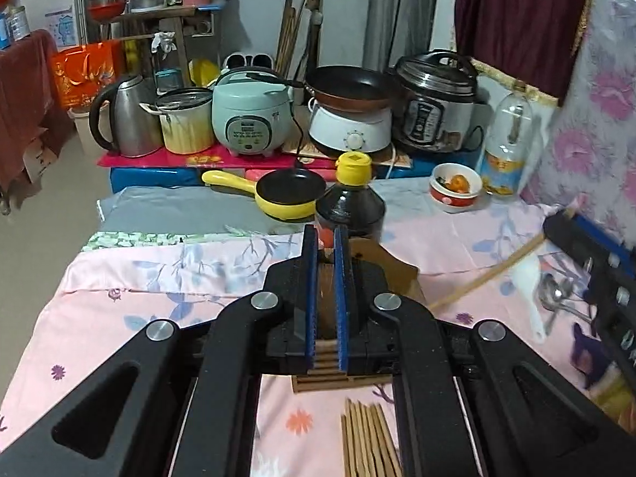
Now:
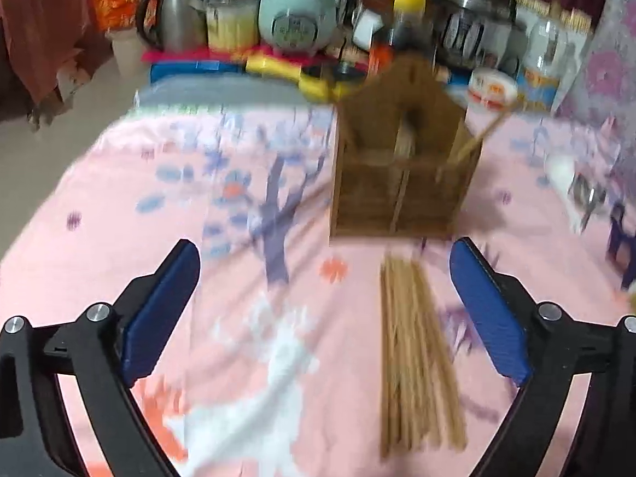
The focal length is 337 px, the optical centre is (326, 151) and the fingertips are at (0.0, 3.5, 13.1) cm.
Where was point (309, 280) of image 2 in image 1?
[278, 433]
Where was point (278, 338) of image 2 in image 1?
out of view
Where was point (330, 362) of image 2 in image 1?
out of view
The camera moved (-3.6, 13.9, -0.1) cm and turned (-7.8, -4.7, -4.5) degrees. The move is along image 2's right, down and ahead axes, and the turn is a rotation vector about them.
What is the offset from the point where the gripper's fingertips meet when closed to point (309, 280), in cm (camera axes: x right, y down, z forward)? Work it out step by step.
Same point in image 1: (278, 433)
Lens distortion: too large to triangulate
Depth ≈ 32.3 cm
Right of the camera ≈ -1.7 cm
Down from the camera ≈ 13.1 cm
Offset = (right, down, depth) - fingertips = (-1.7, 13.1, 32.3) - (0.0, 3.5, 13.1) = (-1.7, 9.6, 19.2) cm
Is that point where the fingertips would close? no
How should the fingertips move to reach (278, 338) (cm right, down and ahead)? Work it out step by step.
Same point in image 1: out of view, so can't triangulate
Depth ≈ 26.4 cm
Right of the camera ≈ -4.2 cm
Down from the camera ≈ 16.6 cm
Offset = (right, down, depth) - fingertips = (-4.2, 16.6, 26.4) - (0.0, 3.5, 13.1) = (-4.2, 13.1, 13.3) cm
Is that point where the fingertips would close? no
